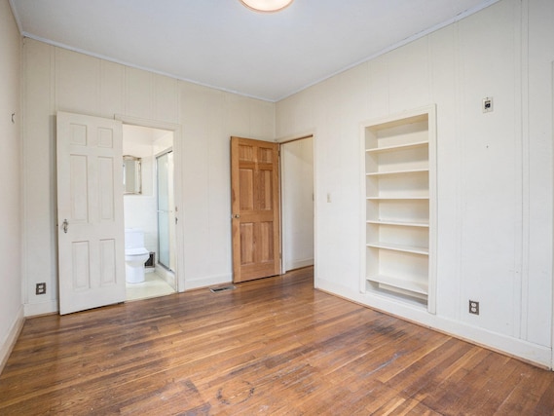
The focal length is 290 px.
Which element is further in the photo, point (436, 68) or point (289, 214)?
point (289, 214)

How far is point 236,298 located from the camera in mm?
3594

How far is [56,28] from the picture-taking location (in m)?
2.82

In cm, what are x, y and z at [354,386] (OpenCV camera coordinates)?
(50, 113, 185)

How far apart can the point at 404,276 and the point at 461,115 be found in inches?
67.2

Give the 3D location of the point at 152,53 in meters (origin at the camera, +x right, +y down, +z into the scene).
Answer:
(-1.34, -1.67, 3.23)

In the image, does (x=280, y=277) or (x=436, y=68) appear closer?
(x=436, y=68)

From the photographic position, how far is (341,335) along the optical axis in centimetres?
257

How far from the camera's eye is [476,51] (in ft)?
7.75

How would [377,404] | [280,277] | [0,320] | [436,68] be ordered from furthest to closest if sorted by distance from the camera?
[280,277] → [436,68] → [0,320] → [377,404]

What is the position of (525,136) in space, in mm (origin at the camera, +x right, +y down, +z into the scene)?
(1837, -525, 2100)

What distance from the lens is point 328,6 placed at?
2417mm

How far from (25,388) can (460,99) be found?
3809mm

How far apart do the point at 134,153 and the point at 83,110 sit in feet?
6.81

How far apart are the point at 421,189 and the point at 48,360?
3515 millimetres

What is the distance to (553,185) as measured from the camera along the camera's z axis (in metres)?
1.97

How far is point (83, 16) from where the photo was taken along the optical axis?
8.60 feet

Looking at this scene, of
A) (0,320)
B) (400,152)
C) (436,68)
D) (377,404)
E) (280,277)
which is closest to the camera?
(377,404)

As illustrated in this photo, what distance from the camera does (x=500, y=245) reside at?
88.3 inches

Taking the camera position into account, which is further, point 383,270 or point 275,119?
point 275,119

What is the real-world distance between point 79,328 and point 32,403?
109 cm

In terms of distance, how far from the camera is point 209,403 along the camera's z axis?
5.65ft

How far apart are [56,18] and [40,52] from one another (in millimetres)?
573
